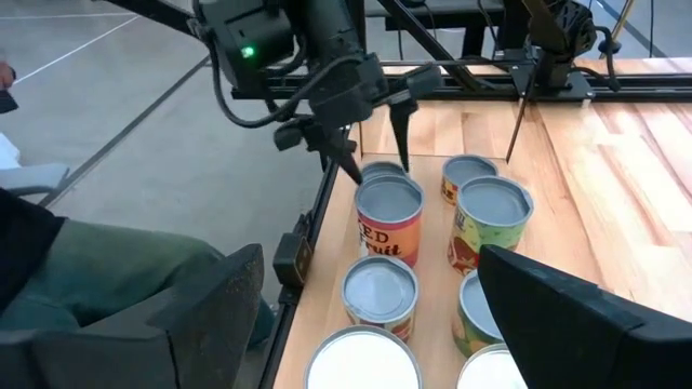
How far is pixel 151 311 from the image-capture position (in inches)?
2.50

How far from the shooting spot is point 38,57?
3.49m

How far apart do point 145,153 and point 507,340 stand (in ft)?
7.76

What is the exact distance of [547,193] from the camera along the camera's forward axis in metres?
0.48

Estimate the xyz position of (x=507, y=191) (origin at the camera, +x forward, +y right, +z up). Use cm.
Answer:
(32.7, 15.3, 0.5)

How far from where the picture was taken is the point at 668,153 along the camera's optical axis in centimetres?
52.2

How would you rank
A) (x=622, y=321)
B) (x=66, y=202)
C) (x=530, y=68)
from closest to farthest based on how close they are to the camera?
(x=622, y=321) → (x=530, y=68) → (x=66, y=202)

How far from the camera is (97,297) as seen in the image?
2.290 ft

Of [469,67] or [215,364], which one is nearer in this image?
[215,364]

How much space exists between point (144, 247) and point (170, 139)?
1.65 meters

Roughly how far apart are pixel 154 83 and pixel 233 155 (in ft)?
4.56

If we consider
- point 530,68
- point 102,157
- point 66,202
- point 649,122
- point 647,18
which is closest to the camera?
point 649,122

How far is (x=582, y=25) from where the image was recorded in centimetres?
55.3

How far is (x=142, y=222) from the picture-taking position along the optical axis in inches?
66.13

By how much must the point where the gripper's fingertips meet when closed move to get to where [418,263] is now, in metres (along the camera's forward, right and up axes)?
(0.296, 0.076, -0.057)

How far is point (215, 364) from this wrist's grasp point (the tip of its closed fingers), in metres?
0.05

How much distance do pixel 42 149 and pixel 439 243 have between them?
2744 mm

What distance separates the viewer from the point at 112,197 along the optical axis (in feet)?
6.01

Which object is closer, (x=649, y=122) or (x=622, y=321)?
(x=622, y=321)

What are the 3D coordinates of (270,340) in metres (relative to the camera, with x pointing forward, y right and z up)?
(0.363, -0.075, -0.148)

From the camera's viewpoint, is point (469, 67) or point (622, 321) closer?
point (622, 321)

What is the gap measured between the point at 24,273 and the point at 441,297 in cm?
73.9

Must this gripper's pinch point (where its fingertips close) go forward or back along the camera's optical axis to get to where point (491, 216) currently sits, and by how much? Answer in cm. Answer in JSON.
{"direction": "forward", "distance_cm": 20.2}

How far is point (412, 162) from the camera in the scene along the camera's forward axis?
54.7cm

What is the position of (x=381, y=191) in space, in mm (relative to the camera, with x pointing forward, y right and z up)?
(340, 36, 5)

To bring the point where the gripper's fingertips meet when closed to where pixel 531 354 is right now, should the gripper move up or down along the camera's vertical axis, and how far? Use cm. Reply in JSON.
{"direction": "down", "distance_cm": 2.0}
